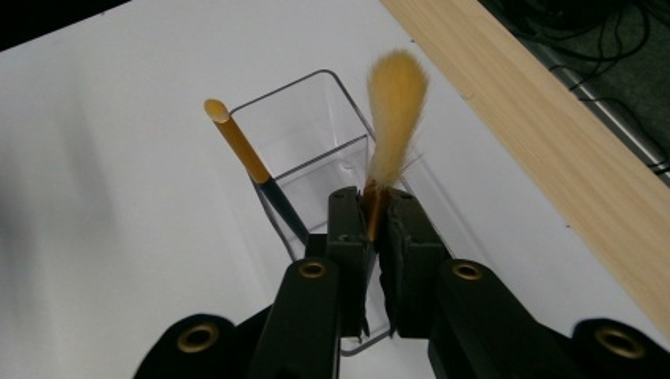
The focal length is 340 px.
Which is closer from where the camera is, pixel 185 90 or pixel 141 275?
pixel 141 275

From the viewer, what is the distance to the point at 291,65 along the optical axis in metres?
0.313

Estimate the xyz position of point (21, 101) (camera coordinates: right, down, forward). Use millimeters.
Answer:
(-292, -82, 319)

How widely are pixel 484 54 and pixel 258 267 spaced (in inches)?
11.27

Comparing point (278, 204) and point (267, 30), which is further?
point (267, 30)

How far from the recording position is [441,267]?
0.071 m

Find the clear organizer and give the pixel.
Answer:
[316,135]

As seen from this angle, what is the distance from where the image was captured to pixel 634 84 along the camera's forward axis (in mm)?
1148

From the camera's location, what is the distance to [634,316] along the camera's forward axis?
219mm

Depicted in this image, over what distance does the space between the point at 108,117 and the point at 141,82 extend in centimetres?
4.4

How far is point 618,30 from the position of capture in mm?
1241

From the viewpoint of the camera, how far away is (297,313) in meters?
0.059

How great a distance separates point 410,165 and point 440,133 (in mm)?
38

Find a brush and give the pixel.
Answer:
(392,111)

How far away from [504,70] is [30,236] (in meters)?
0.431

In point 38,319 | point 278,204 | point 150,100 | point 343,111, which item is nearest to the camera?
point 278,204

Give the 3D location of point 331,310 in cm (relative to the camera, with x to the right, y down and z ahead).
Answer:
(-0.1, 2.1, 6.0)

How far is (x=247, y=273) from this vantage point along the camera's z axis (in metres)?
0.246

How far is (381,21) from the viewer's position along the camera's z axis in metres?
0.326
